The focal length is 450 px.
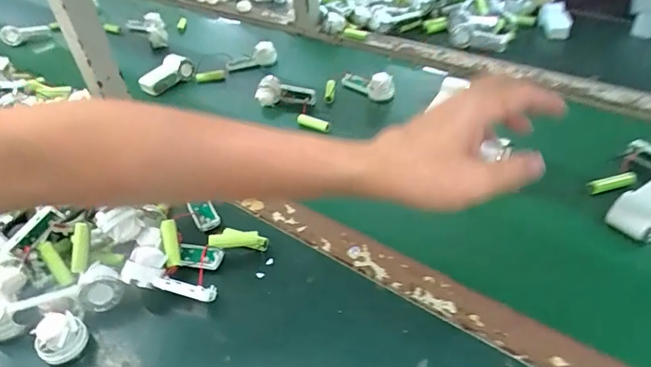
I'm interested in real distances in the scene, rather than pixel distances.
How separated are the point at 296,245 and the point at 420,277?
5.52 inches

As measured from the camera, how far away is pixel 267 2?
1126 mm

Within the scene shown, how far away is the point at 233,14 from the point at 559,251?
3.143 feet

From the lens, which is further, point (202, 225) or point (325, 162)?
point (202, 225)

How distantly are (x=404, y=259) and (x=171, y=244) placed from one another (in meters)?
0.247

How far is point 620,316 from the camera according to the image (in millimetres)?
468

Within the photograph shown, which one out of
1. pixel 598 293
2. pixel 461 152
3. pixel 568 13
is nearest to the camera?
pixel 461 152

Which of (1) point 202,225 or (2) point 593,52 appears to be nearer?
(1) point 202,225

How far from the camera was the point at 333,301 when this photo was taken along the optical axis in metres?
0.438

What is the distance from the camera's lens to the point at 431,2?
0.832 m

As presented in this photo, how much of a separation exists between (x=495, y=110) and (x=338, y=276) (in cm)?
23.6

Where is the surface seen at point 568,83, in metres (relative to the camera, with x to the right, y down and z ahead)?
(0.363, -0.149, 0.669)

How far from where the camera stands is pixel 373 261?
475 mm

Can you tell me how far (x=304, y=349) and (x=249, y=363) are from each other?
50 millimetres

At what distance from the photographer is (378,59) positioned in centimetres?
95.4

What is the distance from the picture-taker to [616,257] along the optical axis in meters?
0.474

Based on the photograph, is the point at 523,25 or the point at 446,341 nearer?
the point at 446,341

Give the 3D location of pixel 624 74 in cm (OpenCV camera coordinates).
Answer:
(52.8, -19.2, 79.2)

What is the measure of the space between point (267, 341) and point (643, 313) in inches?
14.94

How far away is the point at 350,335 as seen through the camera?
0.410 m

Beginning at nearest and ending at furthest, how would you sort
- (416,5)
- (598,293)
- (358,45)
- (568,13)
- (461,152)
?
(461,152)
(598,293)
(568,13)
(416,5)
(358,45)

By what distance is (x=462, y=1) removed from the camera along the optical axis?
2.772 ft

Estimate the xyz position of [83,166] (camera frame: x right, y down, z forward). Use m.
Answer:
(-0.175, -0.012, 0.324)
